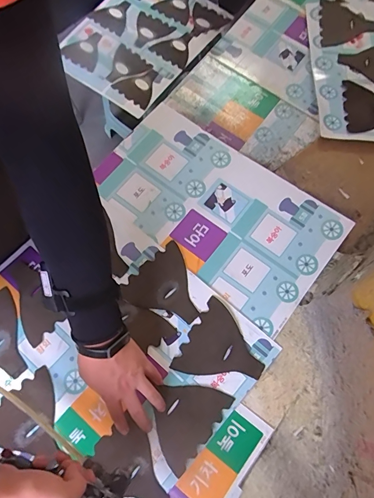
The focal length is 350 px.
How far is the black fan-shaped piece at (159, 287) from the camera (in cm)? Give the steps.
Edge pixels: (172, 241), (172, 313)
Real size ≈ 12.4 cm
Apparent size = 313 - 241 = 72 px
Distance from the camera = focal length * real size / apparent size = 350 * 12.4 / 72 = 60.3 cm
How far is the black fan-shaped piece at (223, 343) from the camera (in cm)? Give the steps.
Edge pixels: (216, 297), (174, 370)
Real size ≈ 13.9 cm
Apparent size = sqrt((216 - 174)^2 + (370 - 297)^2) = 84 px
Distance from the camera = focal length * real size / apparent size = 350 * 13.9 / 84 = 57.9 cm
